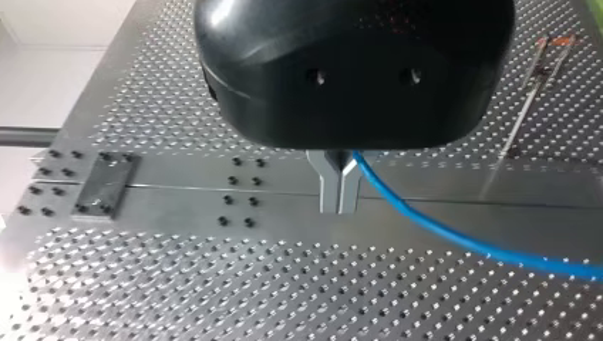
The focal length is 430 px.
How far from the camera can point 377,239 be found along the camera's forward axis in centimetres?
47.4

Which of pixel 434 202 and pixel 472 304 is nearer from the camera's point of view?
pixel 472 304

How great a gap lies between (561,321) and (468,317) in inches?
3.36

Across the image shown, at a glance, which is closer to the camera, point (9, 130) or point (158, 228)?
point (158, 228)

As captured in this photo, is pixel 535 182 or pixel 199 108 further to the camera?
pixel 199 108

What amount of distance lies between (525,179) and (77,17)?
6.154ft

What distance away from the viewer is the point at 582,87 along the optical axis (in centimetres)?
61.2

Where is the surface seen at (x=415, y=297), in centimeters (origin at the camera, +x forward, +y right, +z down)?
(43.2, 10.9, 11.4)

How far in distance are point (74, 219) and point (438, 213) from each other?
420mm

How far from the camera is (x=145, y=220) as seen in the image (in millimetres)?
501

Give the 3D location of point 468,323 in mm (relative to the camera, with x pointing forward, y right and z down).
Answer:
(415, 155, 133)

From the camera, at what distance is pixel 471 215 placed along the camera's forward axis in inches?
19.27

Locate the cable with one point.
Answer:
[443, 232]

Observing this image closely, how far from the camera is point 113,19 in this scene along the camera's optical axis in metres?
1.777

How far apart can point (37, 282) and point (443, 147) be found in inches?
19.37

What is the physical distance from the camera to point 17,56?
1.888 m

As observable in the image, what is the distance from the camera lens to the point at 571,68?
2.093ft

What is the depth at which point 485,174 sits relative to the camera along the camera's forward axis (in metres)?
0.524
